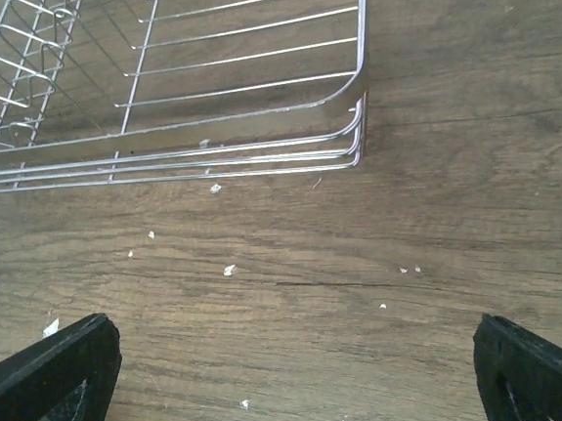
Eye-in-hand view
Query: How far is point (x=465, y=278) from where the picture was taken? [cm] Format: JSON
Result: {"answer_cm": 21.7}
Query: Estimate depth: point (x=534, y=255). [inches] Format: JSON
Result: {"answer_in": 8.2}
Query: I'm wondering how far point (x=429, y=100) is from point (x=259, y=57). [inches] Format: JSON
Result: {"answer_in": 5.9}
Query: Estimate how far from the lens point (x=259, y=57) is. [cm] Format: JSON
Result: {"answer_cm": 32.6}
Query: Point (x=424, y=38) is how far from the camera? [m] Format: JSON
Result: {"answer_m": 0.276}
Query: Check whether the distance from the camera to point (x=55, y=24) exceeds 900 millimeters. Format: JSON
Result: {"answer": false}
